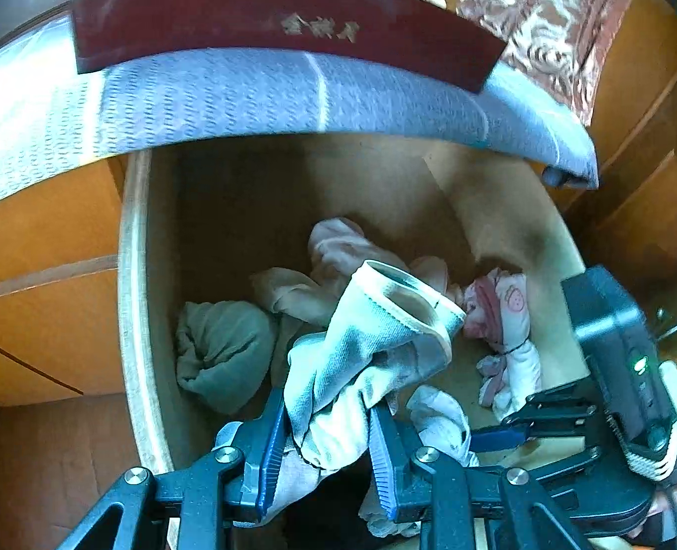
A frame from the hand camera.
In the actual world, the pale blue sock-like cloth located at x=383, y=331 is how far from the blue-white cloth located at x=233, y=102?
10 centimeters
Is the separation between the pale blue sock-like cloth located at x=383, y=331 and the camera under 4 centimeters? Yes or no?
no
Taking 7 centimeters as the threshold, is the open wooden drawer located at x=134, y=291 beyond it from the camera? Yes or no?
yes
